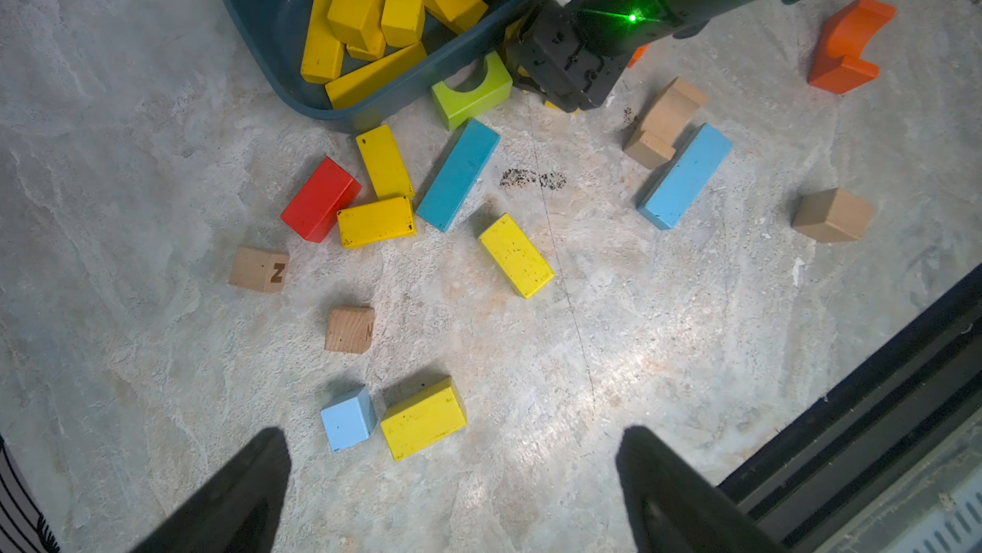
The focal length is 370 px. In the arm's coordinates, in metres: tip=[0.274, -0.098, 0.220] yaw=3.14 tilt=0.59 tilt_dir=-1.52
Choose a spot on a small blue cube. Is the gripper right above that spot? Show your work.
Small blue cube: pixel (347, 418)
Where the gripper would land: (462, 325)
Gap right in the picture: about -0.084 m
Gap up in the picture: about -0.058 m
Picture right, in the arm's axes = (cos(yaw), sin(yaw)) = (cos(3.14), sin(3.14)) = (-1.000, 0.002)
Picture up, in the arm's axes = (-sin(yaw), cos(yaw)) = (-0.002, -1.000)
Move = gap right * picture right + gap up * picture up = -0.084 * (-1.000, 0.002) + (-0.058) * (-0.002, -1.000) = (0.084, 0.058) m
Goal = tip + move = (0.274, -0.098) + (0.084, 0.058) = (0.358, -0.040) m
Length of the move = sqrt(0.084^2 + 0.058^2) = 0.102 m
Lined up (within 0.02 m)? 0.102 >= 0.02, so no
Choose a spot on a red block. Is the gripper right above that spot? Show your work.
Red block: pixel (329, 190)
Where the gripper would land: (462, 325)
Gap right in the picture: about -0.102 m
Gap up in the picture: about 0.101 m
Picture right, in the arm's axes = (cos(yaw), sin(yaw)) = (cos(3.14), sin(3.14)) = (-1.000, 0.002)
Picture up, in the arm's axes = (-sin(yaw), cos(yaw)) = (-0.002, -1.000)
Move = gap right * picture right + gap up * picture up = -0.102 * (-1.000, 0.002) + 0.101 * (-0.002, -1.000) = (0.102, -0.101) m
Goal = tip + move = (0.274, -0.098) + (0.102, -0.101) = (0.376, -0.199) m
Length of the move = sqrt(0.102^2 + (-0.101)^2) = 0.144 m
Lined up (within 0.02 m)? 0.144 >= 0.02, so no
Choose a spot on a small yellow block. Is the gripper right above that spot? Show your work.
Small yellow block: pixel (377, 222)
Where the gripper would land: (462, 325)
Gap right in the picture: about -0.065 m
Gap up in the picture: about 0.077 m
Picture right, in the arm's axes = (cos(yaw), sin(yaw)) = (cos(3.14), sin(3.14)) = (-1.000, 0.002)
Picture up, in the arm's axes = (-sin(yaw), cos(yaw)) = (-0.002, -1.000)
Move = gap right * picture right + gap up * picture up = -0.065 * (-1.000, 0.002) + 0.077 * (-0.002, -1.000) = (0.065, -0.077) m
Goal = tip + move = (0.274, -0.098) + (0.065, -0.077) = (0.339, -0.175) m
Length of the move = sqrt(0.065^2 + (-0.077)^2) = 0.101 m
Lined up (within 0.02 m)? 0.101 >= 0.02, so no
